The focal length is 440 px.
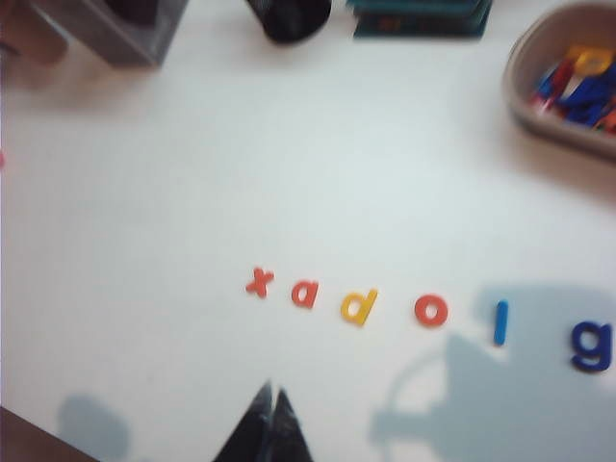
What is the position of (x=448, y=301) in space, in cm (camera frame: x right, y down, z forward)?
(10.3, 5.5, 33.6)

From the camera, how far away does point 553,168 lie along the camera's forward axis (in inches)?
13.51

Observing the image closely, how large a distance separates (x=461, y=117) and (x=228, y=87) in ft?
0.860

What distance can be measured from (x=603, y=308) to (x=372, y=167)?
20.7 cm

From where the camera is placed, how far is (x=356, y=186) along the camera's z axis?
39.8 centimetres

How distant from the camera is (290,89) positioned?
0.466 metres

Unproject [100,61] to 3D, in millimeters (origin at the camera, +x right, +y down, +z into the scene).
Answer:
(-293, -232, 605)

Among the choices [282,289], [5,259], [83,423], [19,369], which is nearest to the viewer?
[282,289]

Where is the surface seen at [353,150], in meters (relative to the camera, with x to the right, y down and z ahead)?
(0.038, -0.074, 0.412)

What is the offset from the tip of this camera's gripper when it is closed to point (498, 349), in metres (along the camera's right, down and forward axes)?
(0.140, 0.049, 0.218)

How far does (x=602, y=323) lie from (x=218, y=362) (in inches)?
11.70

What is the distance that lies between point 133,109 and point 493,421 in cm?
50.7

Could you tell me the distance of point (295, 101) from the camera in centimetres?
45.8

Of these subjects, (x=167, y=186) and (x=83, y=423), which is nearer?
(x=83, y=423)

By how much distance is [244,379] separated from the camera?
0.373 metres

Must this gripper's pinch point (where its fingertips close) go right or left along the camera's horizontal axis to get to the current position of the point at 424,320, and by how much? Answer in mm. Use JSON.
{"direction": "right", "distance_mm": 94}

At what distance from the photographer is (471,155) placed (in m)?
0.371

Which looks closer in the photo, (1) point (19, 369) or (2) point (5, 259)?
(1) point (19, 369)

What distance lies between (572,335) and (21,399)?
51.3cm

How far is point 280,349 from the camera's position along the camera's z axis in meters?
0.370

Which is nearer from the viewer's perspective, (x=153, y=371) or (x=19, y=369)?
(x=153, y=371)

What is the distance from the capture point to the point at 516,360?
30.7 cm

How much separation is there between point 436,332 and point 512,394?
6.3 cm

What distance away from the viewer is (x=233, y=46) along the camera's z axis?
0.521m

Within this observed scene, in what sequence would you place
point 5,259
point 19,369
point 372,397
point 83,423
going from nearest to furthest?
point 372,397 < point 83,423 < point 19,369 < point 5,259

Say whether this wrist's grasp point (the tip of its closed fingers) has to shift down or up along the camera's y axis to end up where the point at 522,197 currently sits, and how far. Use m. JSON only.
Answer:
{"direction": "up", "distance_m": 0.062}

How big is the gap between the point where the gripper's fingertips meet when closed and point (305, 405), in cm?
27.2
